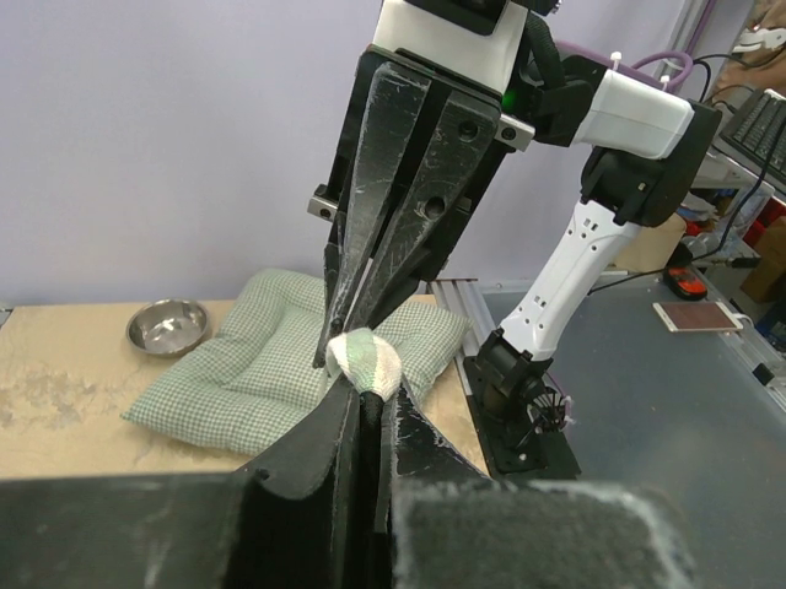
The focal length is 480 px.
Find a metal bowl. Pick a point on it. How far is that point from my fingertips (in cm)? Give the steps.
Where the fingertips would meet: at (374, 377), depth ≈ 14.8 cm
Metal bowl: at (165, 330), depth ≈ 75.3 cm
Ahead = object depth - fingertip depth = 75.3 - 14.8 = 60.5 cm
Right of the fingertips ≈ -36.5 cm
Down from the fingertips ≈ 2.7 cm
Straight-line distance = √(ahead² + right² + down²) = √(60.5² + (-36.5)² + 2.7²) = 70.7 cm
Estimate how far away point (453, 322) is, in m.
0.766
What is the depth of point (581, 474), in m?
0.634
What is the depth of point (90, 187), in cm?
69.4
